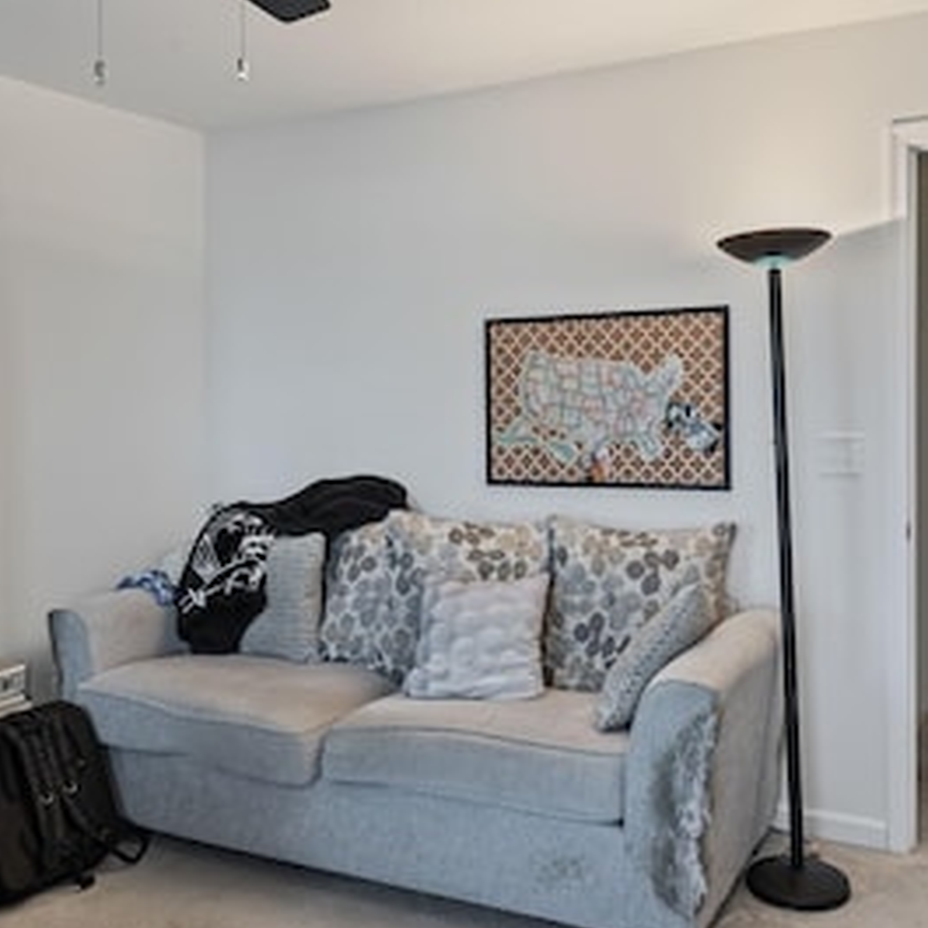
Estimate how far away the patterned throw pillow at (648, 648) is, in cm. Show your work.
Edges: (710, 587), (595, 724)
Actual size ≈ 45.7 cm
Size in pixels = √((710 − 595)² + (724 − 587)²) = 179 px
Focal length ≈ 1100 px
Distance from the camera = focal length × actual size ÷ size in pixels = 1100 × 45.7 ÷ 179 = 280.8 cm
